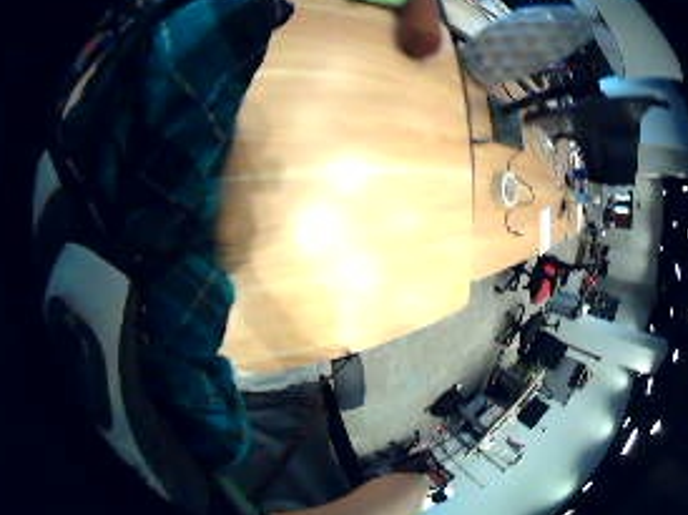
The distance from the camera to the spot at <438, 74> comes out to 26 centimetres.
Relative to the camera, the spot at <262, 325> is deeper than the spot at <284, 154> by 5 centimetres.
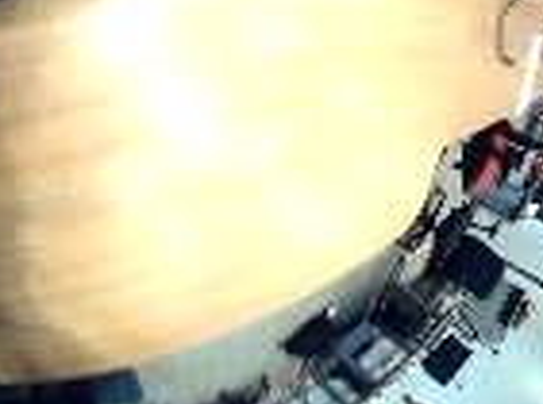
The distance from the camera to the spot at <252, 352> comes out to 216 centimetres.
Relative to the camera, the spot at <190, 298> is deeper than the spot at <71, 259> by 5 centimetres.
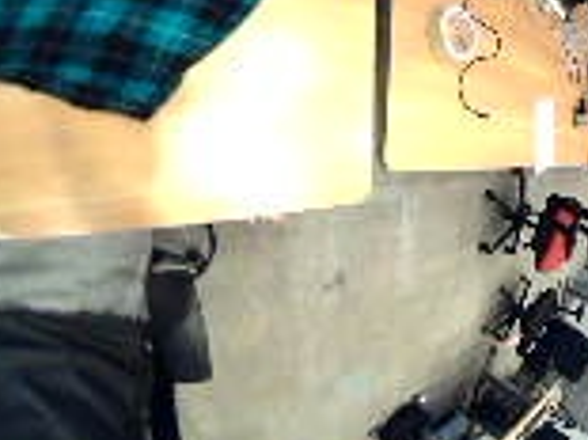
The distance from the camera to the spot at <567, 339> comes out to 186 centimetres.
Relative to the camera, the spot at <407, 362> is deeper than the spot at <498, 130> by 132 centimetres.
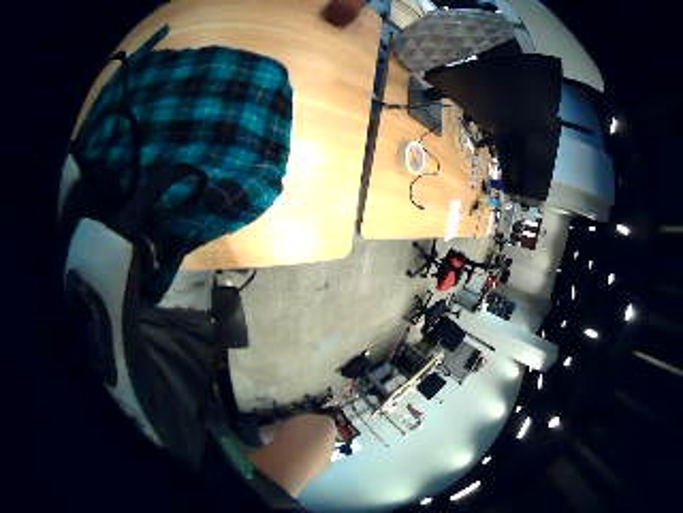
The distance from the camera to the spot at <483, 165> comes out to 98 centimetres.
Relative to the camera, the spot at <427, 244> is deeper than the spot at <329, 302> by 74 centimetres.
